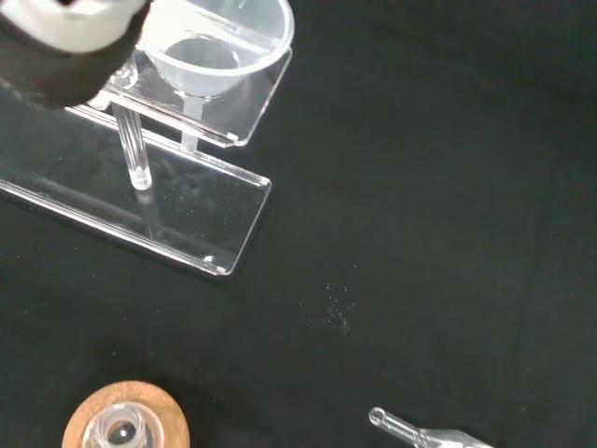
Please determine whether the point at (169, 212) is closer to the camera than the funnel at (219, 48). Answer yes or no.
no
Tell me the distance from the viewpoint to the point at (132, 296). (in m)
0.435 m
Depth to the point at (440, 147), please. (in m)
0.534 m
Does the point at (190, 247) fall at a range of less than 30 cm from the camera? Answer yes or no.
no
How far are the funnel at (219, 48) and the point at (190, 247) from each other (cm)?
19.2 cm
